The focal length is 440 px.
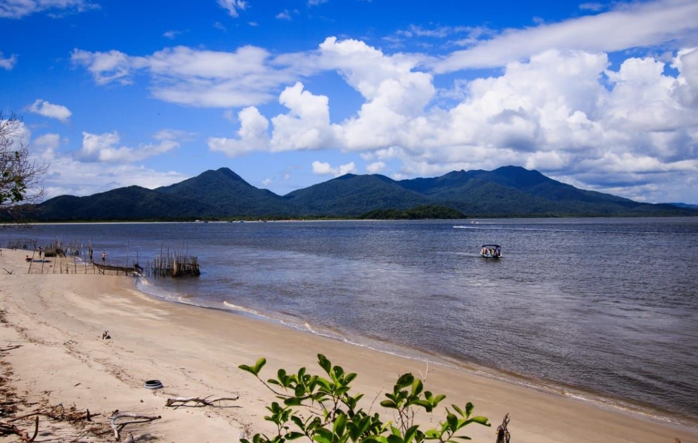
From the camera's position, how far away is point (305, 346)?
12533mm

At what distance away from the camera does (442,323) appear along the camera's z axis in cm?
1586

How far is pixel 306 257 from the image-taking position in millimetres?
41534

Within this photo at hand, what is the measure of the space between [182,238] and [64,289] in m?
55.1

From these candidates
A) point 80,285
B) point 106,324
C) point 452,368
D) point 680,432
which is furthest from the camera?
point 80,285

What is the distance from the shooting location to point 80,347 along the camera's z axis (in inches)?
391

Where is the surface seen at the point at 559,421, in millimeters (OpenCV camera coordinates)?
(3730, 3560, 7829)

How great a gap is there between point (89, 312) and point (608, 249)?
49052 millimetres

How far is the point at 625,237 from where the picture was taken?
67859 millimetres

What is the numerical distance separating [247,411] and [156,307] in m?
13.1

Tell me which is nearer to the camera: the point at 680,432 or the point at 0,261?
the point at 680,432

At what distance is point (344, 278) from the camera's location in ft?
91.5

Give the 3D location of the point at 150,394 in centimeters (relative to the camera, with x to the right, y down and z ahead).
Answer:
(-309, 270, 686)

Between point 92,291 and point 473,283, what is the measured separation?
2007 cm

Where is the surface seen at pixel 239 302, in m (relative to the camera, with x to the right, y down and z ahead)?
(-5.07, 3.75, 20.42)

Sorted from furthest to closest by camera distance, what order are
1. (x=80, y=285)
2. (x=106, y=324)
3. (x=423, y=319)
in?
(x=80, y=285), (x=423, y=319), (x=106, y=324)

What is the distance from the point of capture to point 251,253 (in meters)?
46.2

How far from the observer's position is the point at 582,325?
15.7 meters

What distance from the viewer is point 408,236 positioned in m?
78.7

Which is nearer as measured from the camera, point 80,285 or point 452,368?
point 452,368

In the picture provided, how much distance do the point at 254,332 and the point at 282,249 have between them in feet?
124

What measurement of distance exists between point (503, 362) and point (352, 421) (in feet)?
34.8

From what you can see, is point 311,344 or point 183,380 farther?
point 311,344
